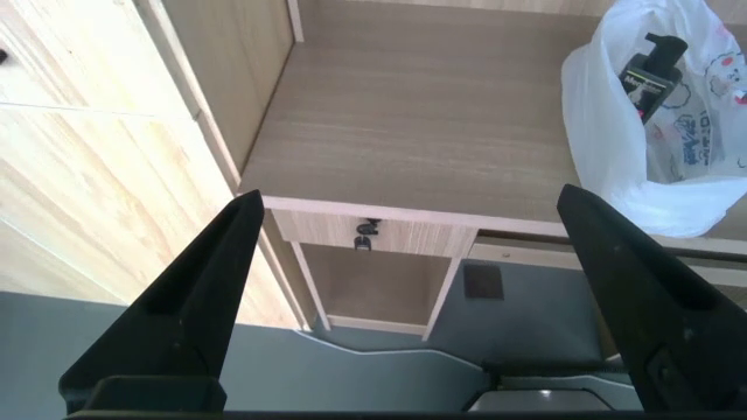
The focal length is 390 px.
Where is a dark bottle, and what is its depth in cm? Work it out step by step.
Position in the image: (649, 76)
Endpoints: (630, 59), (674, 88)
Apparent size = √((674 - 630)² + (88 - 59)²) = 53 px
Physical size ≈ 6.0 cm
Distance = focal length × physical size / apparent size = 390 × 6.0 / 53 = 44.2 cm
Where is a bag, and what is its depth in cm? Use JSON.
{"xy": [665, 168], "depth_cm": 49.2}
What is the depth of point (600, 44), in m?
0.432
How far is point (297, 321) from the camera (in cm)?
94.9
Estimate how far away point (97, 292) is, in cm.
96.6
